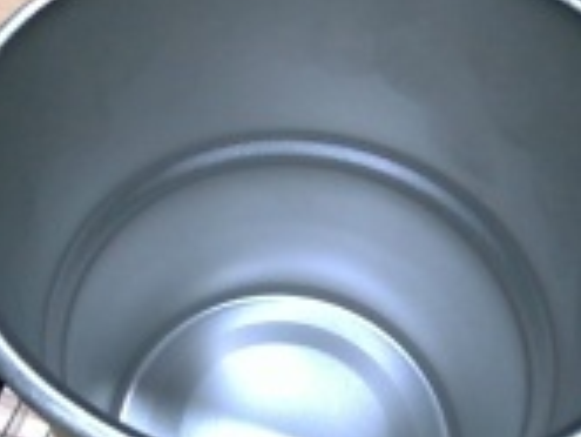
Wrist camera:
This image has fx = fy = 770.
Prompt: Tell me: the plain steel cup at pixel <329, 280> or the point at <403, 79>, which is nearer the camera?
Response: point at <403, 79>

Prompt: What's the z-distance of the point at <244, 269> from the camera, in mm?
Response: 127

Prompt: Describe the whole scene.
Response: The camera looks down into a round metal container that fills nearly the whole view. Its inner wall is a dull grey with a raised ring running around it, and the bottom is shiny and bright. Only small bits of the surroundings show at the corners.

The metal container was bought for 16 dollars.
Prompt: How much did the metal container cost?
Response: 16 dollars

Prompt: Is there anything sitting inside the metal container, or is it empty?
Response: It looks empty.

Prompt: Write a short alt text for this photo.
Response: A close-up view looking down into a round, grey metal container.

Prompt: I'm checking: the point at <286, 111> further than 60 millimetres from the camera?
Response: Yes.

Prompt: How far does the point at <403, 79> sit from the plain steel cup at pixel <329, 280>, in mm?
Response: 41

